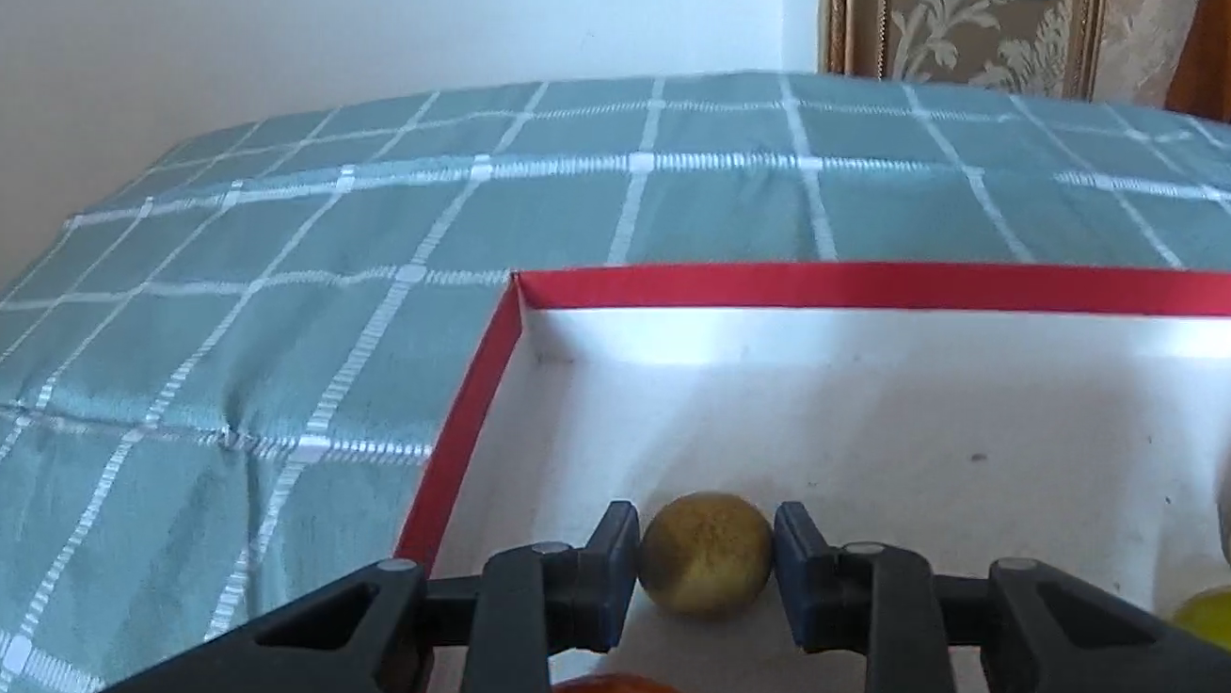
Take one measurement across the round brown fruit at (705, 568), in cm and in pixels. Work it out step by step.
Real size ≈ 2.8 cm
Opposite edges: (705, 491), (705, 619)
Size in the image = 619 − 491 = 128 px
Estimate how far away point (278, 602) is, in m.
0.154
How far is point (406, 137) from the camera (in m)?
0.424
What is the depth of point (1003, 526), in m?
0.171
